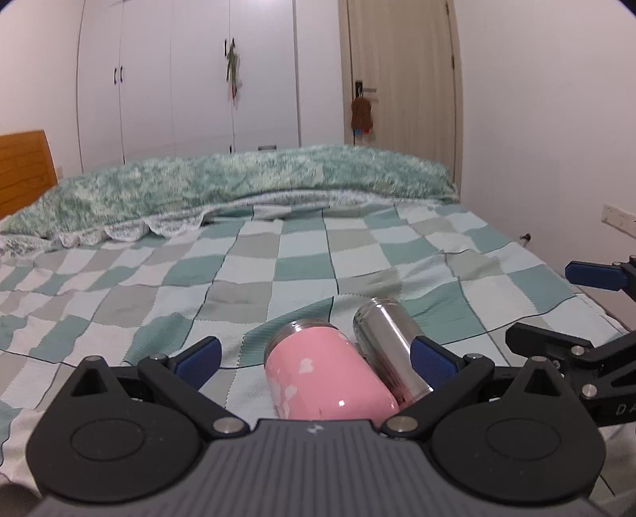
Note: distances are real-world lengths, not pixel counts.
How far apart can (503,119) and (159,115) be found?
2312 mm

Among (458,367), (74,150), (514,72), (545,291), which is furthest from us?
(74,150)

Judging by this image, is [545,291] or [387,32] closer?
[545,291]

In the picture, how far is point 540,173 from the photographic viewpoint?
4.205ft

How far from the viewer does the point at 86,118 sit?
1550mm

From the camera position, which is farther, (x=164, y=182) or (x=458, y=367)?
(x=164, y=182)

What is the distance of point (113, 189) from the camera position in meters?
0.86

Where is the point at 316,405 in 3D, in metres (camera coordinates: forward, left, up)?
(0.183, 0.001, -0.093)

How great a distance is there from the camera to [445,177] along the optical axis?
0.96 metres

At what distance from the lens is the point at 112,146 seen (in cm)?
168.9

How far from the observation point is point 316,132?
1858mm

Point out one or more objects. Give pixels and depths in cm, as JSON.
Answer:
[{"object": "pink cup", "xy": [326, 377], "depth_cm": 19.9}]

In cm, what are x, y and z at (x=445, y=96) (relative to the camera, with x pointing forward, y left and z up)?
(180.5, -95.4, 125.7)

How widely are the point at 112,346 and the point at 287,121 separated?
1.83 metres

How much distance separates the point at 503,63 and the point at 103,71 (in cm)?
279.7

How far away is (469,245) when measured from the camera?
536 millimetres

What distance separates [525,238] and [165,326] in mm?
1886

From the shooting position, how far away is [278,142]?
185.9cm
